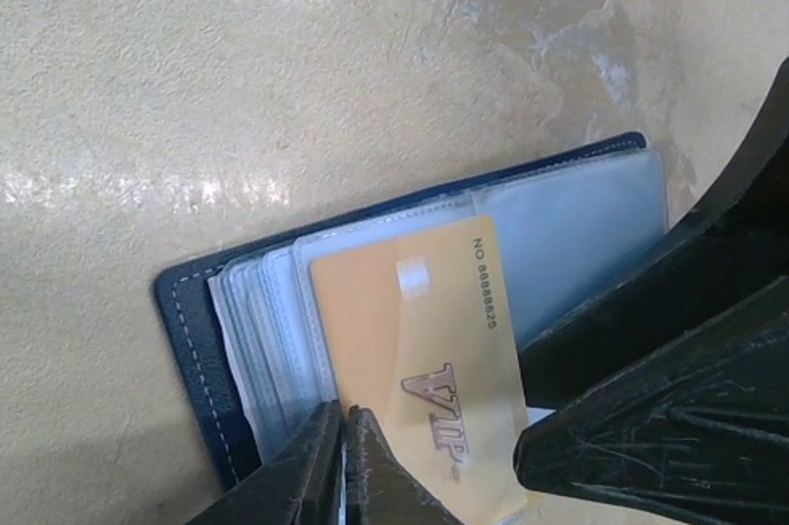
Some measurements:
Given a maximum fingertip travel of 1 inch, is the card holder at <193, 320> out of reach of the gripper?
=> Yes
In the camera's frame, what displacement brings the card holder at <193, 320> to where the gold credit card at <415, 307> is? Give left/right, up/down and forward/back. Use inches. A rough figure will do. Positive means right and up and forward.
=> [2, 0, 1]
